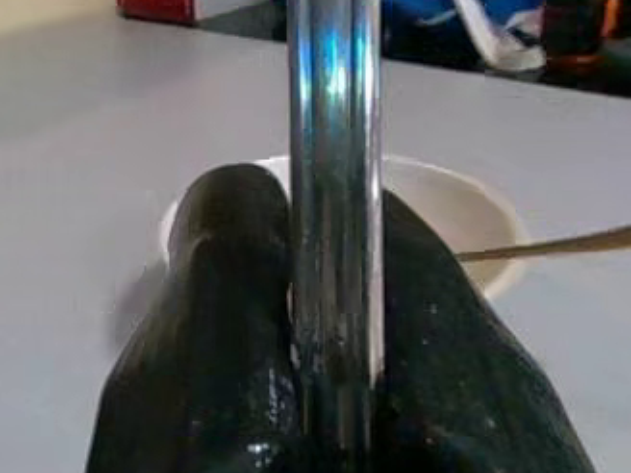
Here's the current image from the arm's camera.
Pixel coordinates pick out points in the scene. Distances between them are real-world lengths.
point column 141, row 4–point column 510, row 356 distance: 1.00 m.
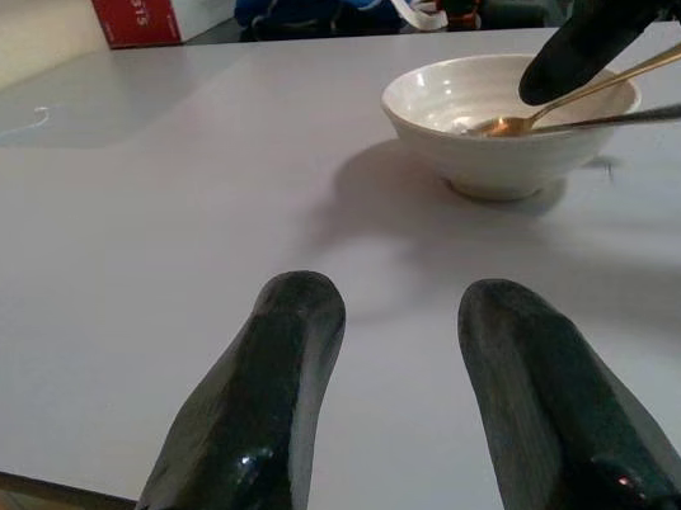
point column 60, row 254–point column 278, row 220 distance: 0.14 m.
